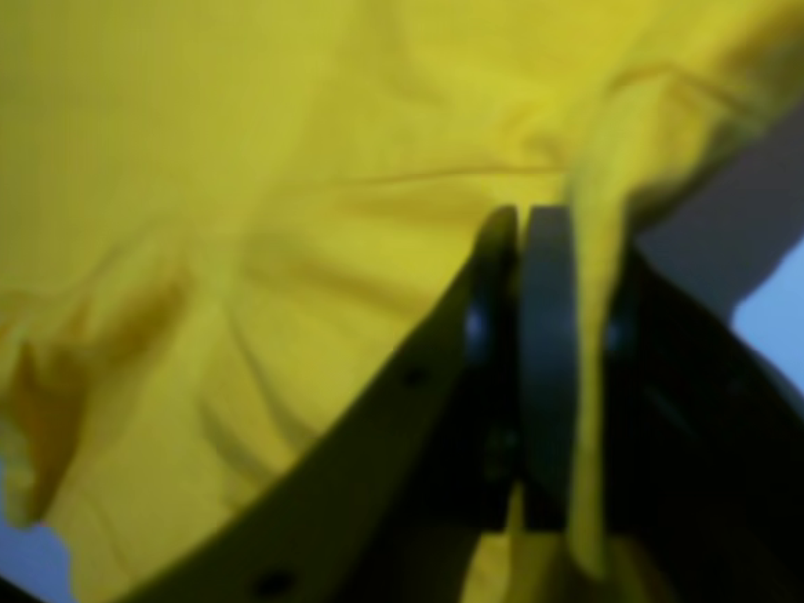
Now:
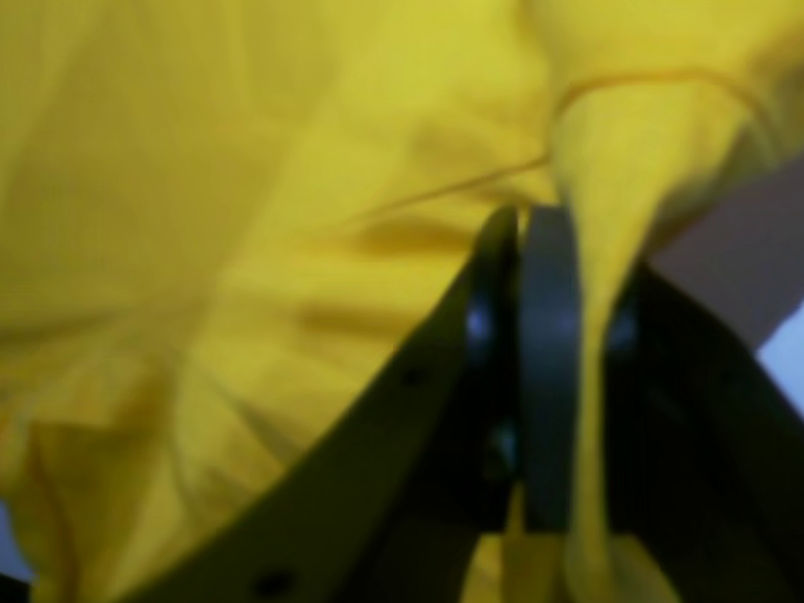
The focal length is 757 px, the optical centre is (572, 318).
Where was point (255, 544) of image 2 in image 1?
on the gripper
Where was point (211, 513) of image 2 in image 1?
out of view
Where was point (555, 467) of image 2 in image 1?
on the gripper
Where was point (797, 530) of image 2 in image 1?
on the gripper
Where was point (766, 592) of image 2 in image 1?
on the gripper
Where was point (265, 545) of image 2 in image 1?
on the gripper
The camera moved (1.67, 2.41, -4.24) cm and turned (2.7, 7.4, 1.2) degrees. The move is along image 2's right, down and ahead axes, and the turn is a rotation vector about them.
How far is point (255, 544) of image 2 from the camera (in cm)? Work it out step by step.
Match in image 1: it moves with the camera, so can't triangulate
Depth by eye ≈ 6.2 cm
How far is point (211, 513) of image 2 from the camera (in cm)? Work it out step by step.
Match in image 1: out of view, so can't triangulate
Depth by eye ≈ 19.3 cm
